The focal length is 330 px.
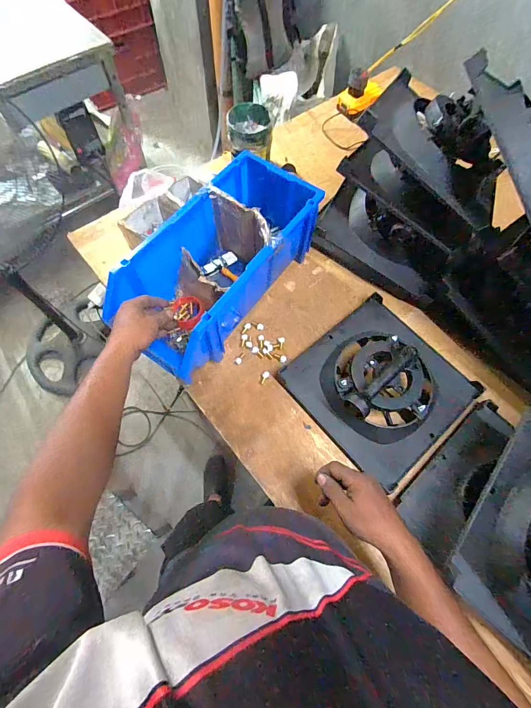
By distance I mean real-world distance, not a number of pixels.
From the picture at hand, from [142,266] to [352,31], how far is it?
1227 mm

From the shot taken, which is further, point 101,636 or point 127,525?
point 127,525

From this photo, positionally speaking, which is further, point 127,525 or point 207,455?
point 207,455

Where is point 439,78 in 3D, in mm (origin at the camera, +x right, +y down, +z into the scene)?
(548, -868, 1042)

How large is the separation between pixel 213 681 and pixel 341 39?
1.68 metres

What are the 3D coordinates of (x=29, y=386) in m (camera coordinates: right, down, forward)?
(-1.047, 0.146, 1.468)

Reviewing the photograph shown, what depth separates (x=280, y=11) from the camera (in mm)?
1113

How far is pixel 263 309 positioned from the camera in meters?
0.74

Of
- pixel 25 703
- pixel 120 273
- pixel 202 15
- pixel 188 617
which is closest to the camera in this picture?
pixel 25 703

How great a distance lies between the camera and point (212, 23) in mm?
1516

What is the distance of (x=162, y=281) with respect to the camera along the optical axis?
2.217ft

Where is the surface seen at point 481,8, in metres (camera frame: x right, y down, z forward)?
(0.578, -0.921, 0.882)

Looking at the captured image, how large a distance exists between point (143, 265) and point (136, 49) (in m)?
2.28

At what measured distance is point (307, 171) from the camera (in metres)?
0.93

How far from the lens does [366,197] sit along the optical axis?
69.1 centimetres

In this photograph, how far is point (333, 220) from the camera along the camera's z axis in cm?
74.9

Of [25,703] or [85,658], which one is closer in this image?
[25,703]

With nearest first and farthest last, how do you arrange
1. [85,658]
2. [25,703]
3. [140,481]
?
[25,703] → [85,658] → [140,481]

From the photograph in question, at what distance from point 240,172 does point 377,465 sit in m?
0.65

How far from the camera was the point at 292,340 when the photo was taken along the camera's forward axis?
0.71 metres

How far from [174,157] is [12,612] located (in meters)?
2.36

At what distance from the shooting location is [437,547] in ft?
1.80

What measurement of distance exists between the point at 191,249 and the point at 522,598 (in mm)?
795
